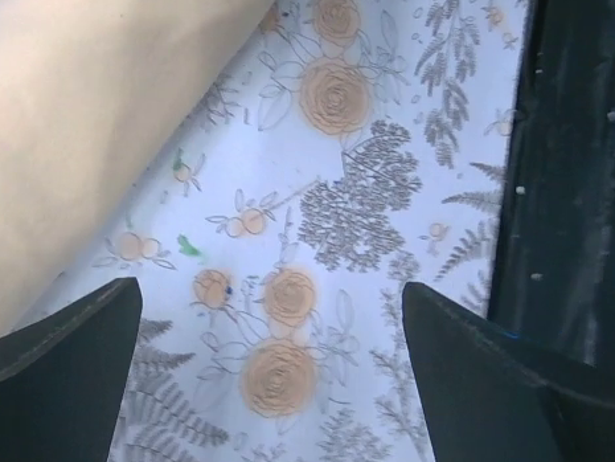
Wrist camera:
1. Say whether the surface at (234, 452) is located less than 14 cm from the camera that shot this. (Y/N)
N
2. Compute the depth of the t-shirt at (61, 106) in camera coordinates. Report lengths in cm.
17.6 cm or so.
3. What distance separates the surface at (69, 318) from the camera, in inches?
About 4.2 in.
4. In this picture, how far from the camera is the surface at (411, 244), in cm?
Approximately 28.5 cm.
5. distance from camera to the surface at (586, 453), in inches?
It's 2.6 in away.
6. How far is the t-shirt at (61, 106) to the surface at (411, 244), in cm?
They're about 18.6 cm apart.
